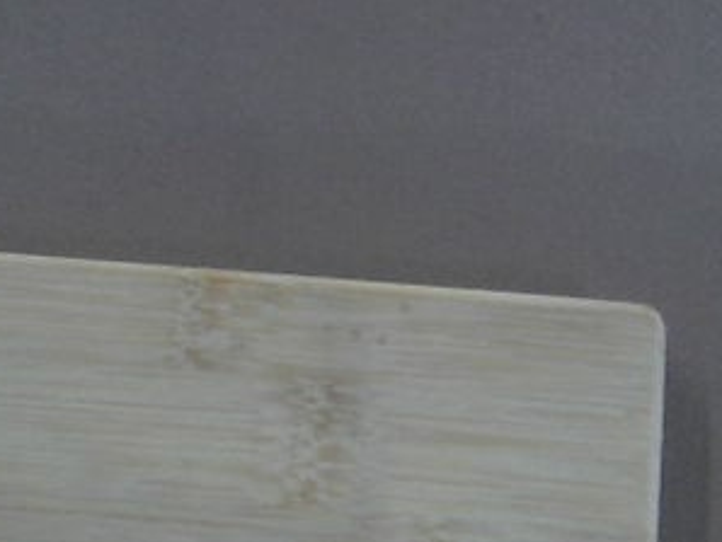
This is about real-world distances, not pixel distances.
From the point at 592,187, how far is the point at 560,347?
0.117 feet

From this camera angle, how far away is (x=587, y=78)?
197 mm

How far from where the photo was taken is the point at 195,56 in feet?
0.64

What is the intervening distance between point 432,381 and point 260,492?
0.03 metres

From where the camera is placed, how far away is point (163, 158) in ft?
0.62

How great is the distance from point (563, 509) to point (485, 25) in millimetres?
84

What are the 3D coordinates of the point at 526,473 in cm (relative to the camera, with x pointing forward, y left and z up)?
(16.5, -2.4, -3.0)

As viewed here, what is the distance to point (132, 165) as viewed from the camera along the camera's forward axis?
18.9 cm

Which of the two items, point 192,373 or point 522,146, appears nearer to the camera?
point 192,373

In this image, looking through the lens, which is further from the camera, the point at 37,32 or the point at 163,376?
the point at 37,32

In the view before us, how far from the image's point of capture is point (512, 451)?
0.17 metres

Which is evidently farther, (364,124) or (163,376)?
(364,124)

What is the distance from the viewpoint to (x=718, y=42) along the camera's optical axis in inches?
7.88

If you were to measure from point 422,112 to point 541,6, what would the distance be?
1.09 inches

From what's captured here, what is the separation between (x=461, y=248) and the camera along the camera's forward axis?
190 millimetres

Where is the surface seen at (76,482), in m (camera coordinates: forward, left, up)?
(0.161, 0.042, -0.031)

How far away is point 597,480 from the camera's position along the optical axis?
16.6 centimetres

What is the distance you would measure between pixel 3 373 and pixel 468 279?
0.08 metres

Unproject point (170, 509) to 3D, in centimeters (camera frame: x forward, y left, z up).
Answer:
(16.1, 2.8, -3.5)

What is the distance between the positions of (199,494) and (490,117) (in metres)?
0.08

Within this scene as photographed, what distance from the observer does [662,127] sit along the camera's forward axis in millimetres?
196
